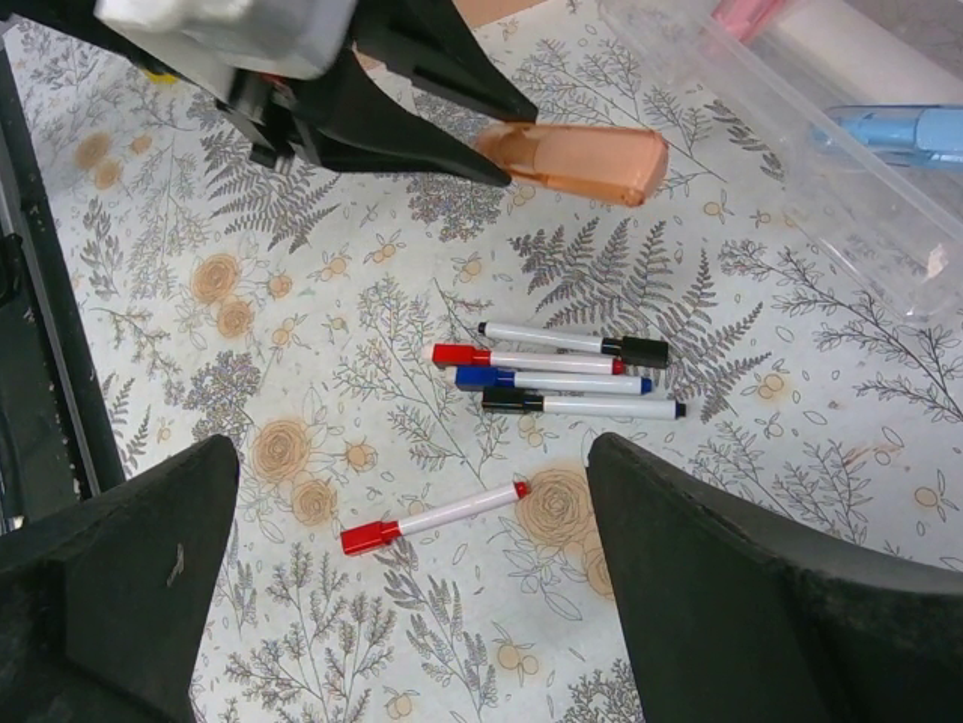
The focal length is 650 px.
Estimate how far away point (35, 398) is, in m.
0.49
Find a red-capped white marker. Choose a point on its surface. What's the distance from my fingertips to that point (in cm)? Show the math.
Where the fingertips would meet: pixel (411, 449), depth ≈ 14.9 cm
Red-capped white marker: pixel (370, 535), depth ≈ 35.5 cm
Ahead = object depth - fingertip depth = 35.5 - 14.9 = 20.6 cm
Right of the fingertips ≈ -2.4 cm
Down from the fingertips ≈ 7.2 cm
Straight-line distance = √(ahead² + right² + down²) = √(20.6² + (-2.4)² + 7.2²) = 22.0 cm
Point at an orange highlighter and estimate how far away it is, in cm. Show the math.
Pixel: (602, 164)
Edge pixels: (569, 191), (573, 125)
Apparent size = √((573 - 569)² + (191 - 125)²) = 66 px
Actual size ≈ 2.6 cm
Depth = focal length × actual size / apparent size = 650 × 2.6 / 66 = 25.6 cm
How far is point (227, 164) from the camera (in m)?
0.51
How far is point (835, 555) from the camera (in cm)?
7.9
